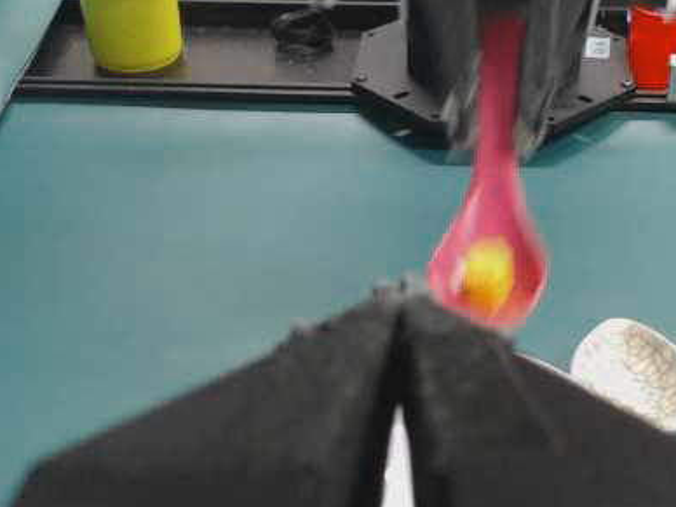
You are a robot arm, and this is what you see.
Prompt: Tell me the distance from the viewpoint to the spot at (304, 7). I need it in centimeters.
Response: 96.8

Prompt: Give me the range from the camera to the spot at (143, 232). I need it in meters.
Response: 0.687

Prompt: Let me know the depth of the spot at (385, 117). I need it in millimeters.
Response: 809

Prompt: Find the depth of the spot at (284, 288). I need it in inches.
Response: 25.0

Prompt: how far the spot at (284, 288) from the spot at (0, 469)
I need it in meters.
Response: 0.188

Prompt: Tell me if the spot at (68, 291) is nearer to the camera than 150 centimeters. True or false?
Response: true

